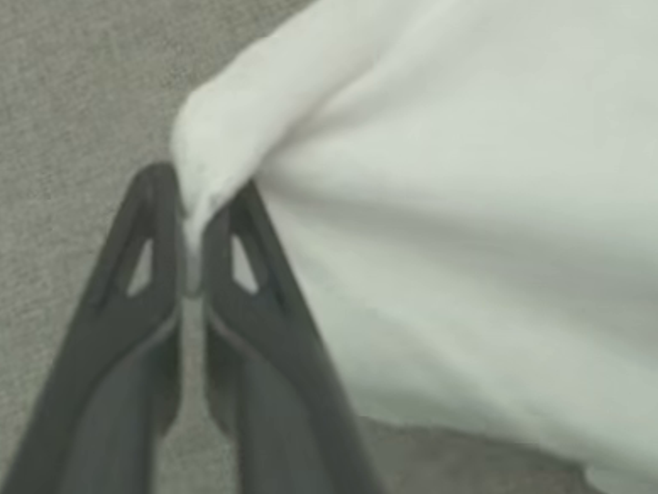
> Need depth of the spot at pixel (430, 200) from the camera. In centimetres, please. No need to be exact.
approximately 11 centimetres
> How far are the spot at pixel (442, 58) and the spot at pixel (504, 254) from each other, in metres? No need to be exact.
approximately 0.03 metres
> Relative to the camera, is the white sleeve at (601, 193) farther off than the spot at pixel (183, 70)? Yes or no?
no
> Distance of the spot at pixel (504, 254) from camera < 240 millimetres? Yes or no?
yes
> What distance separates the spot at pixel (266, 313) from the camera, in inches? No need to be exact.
approximately 3 inches
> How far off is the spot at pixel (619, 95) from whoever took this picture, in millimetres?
approximately 123 millimetres
